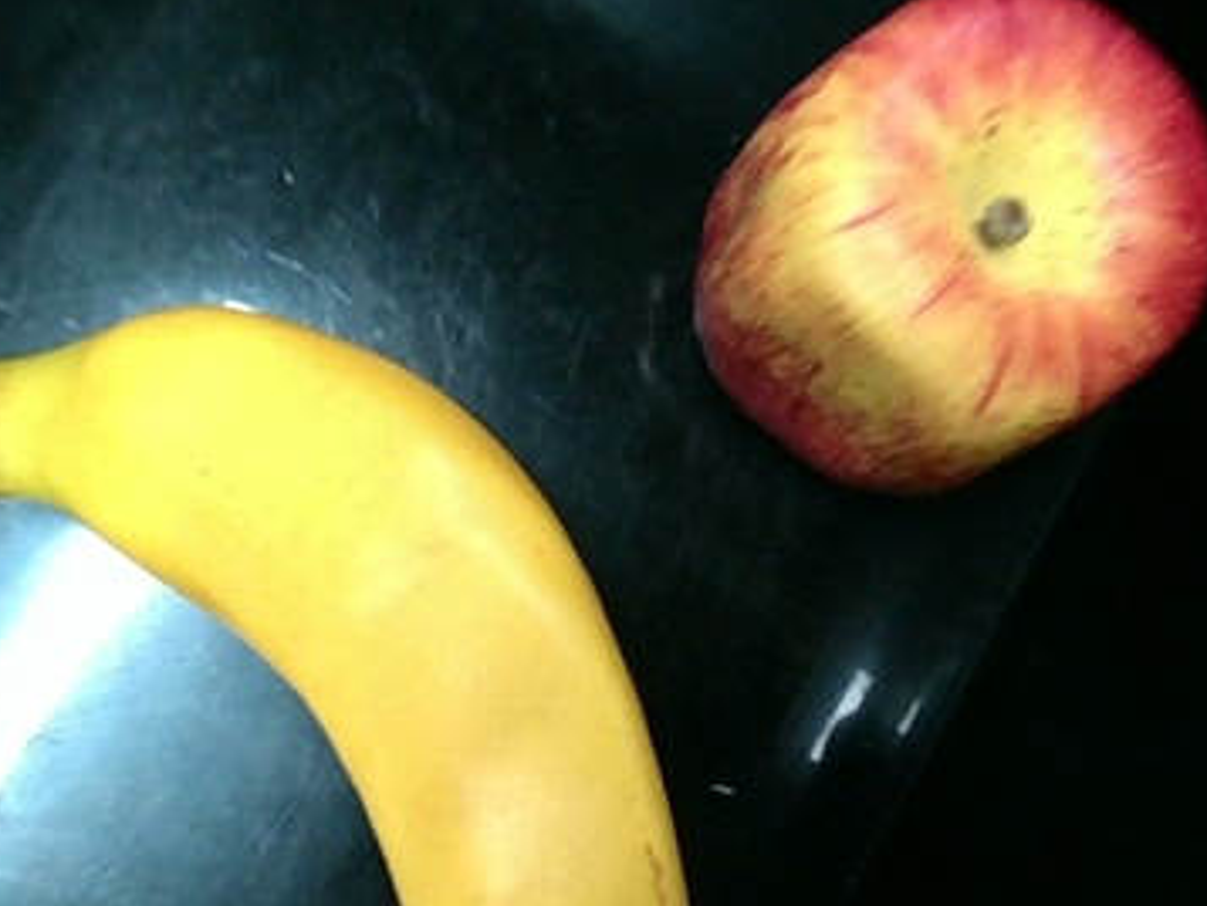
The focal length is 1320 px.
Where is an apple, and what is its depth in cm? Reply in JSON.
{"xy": [961, 238], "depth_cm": 17.1}
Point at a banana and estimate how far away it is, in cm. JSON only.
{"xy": [268, 464], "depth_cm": 14.1}
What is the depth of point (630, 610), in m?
0.23
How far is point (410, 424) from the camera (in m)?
0.14
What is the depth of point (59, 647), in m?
0.21
